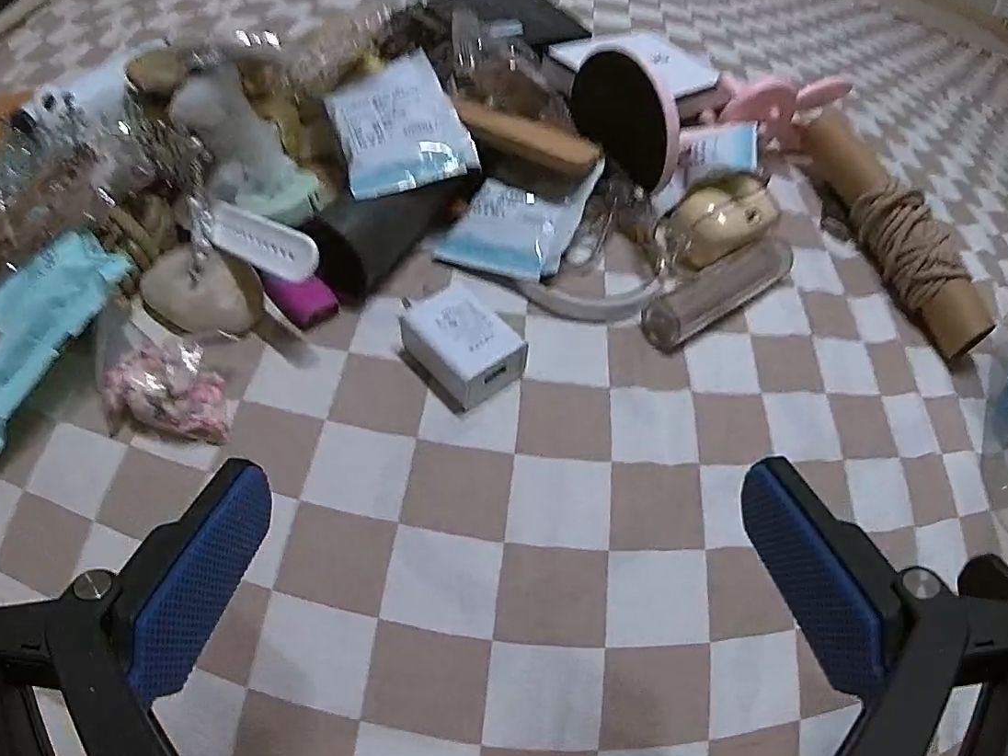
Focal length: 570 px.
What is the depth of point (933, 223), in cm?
28.6
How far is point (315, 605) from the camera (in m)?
0.168
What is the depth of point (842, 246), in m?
0.332
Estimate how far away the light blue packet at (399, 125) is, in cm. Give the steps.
True size ~ 6.3 cm
Opposite edges: (341, 142), (454, 109)
Size in pixels = sqrt((454 - 341)**2 + (142 - 109)**2) = 118 px
Depth = focal length * true size / size in pixels = 570 * 6.3 / 118 = 30.4 cm
